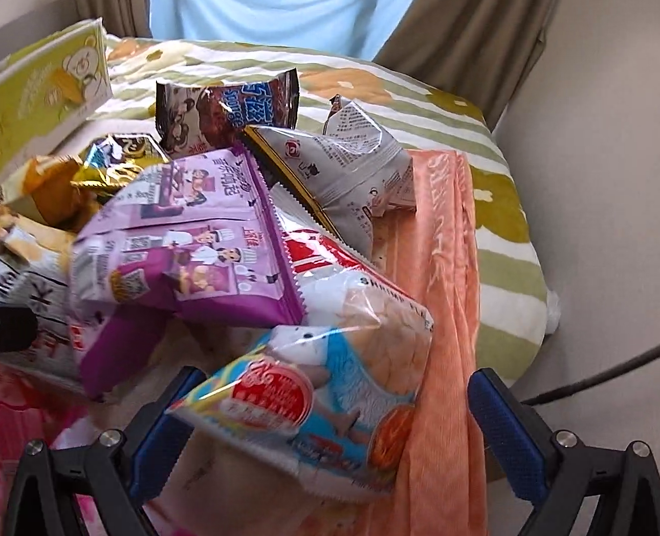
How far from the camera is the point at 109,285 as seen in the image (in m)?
0.100

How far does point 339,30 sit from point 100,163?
1.422 metres

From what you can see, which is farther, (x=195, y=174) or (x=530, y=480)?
(x=195, y=174)

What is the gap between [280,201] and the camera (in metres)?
0.141

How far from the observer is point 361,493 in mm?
105

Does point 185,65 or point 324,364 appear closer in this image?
point 324,364

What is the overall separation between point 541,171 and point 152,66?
131.9 cm

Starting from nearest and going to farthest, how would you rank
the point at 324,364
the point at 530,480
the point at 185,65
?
the point at 530,480
the point at 324,364
the point at 185,65

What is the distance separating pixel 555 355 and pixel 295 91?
72.6 centimetres

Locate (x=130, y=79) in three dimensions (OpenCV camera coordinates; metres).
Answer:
(-0.672, -0.641, 0.754)

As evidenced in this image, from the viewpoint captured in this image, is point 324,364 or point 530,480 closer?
point 530,480

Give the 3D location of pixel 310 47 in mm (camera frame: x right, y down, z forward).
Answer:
(-95, -1032, 1202)

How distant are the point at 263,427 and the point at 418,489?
7.1cm

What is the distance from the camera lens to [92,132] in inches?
10.58

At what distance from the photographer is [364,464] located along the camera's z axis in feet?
0.331

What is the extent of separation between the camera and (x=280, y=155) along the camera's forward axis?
0.163 metres

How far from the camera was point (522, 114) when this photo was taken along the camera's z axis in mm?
905

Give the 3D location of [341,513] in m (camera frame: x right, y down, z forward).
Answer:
(0.005, 0.123, 0.122)

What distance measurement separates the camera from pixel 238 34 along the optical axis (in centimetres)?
115.6

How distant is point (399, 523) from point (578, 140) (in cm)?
93.8

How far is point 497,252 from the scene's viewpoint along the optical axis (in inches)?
19.65

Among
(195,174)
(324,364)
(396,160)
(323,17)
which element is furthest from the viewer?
(323,17)

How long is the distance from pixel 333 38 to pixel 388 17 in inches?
10.59
